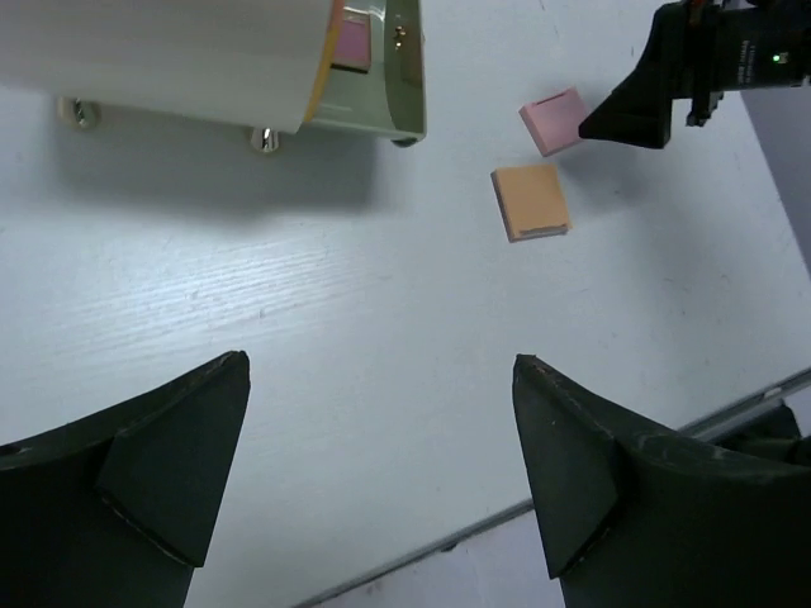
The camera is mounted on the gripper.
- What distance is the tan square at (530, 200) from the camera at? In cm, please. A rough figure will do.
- 46 centimeters.
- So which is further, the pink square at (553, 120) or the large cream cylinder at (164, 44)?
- The pink square.
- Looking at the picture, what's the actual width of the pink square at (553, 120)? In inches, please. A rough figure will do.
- 2 inches.
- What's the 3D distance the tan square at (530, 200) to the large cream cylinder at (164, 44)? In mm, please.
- 346 millimeters.
